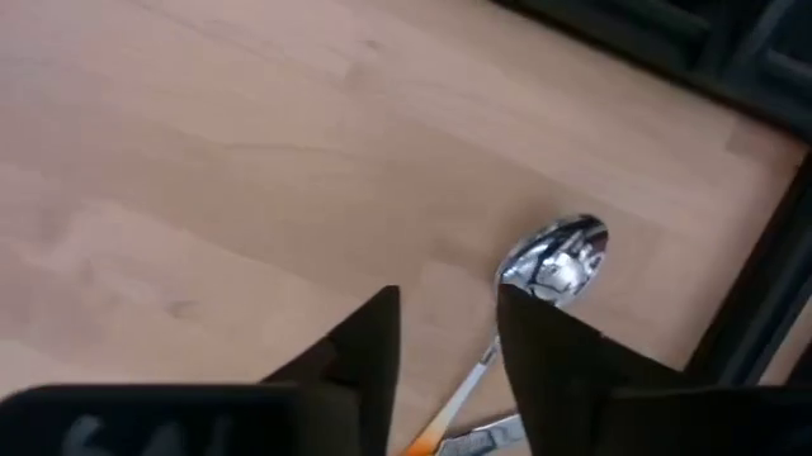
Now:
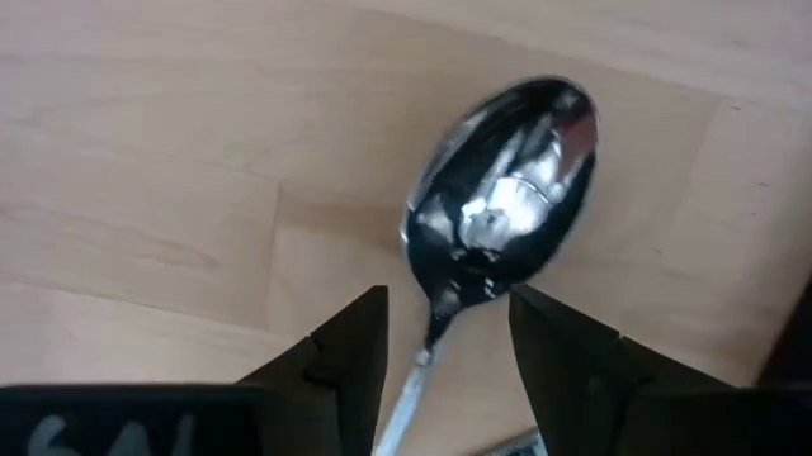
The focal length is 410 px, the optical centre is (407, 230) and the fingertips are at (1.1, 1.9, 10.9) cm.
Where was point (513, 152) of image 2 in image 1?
[565, 244]
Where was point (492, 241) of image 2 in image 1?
[551, 282]
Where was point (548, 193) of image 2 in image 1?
[583, 265]
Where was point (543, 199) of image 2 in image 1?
[580, 267]
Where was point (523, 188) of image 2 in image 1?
[570, 259]
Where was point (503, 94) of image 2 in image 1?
[565, 217]
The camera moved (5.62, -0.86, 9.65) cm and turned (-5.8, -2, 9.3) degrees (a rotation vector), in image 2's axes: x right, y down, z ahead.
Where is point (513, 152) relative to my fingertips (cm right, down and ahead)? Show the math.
Same point in image 1: (565, 244)
Lens distortion: small
Without the rotation = (565, 244) rotated by (5.8, 2, -9.3) degrees = (579, 175)
Parallax in x = 579 − 513 = 66 px
Pixels from centre = 579 − 407 = 172 px
Depth = (focal length × move right − pixels from centre × move ahead) ÷ parallax = (410 × 5.62 − 172 × 9.65) ÷ 66 = (2304.2 − 1659.8) ÷ 66 = 644.4 ÷ 66 = 9.8 cm
Right of the camera = (x − centre x) × depth ÷ focal length = (513 − 407) × 9.8 ÷ 410 = 2.5 cm
Down from the camera = (y − centre y) × depth ÷ focal length = (152 − 230) × 9.8 ÷ 410 = -1.9 cm
Offset = (right, down, depth) − fingertips = (2.5, -1.9, 9.8) − (1.1, 1.9, 10.9) = (1.4, -3.8, -1.1) cm
Between the fingers? no
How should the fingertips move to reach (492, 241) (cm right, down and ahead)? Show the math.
Same point in image 1: (551, 282)
Lens distortion: small
Without the rotation = (551, 282) rotated by (5.8, 2, -9.3) degrees = (570, 216)
Parallax in x = 570 − 492 = 78 px
Pixels from centre = 570 − 407 = 163 px
Depth = (focal length × move right − pixels from centre × move ahead) ÷ parallax = (410 × 5.62 − 163 × 9.65) ÷ 78 = (2304.2 − 1572.95) ÷ 78 = 731.25 ÷ 78 = 9.4 cm
Right of the camera = (x − centre x) × depth ÷ focal length = (492 − 407) × 9.4 ÷ 410 = 1.9 cm
Down from the camera = (y − centre y) × depth ÷ focal length = (241 − 230) × 9.4 ÷ 410 = 0.3 cm
Offset = (right, down, depth) − fingertips = (1.9, 0.3, 9.4) − (1.1, 1.9, 10.9) = (0.8, -1.6, -1.5) cm
Between the fingers? no
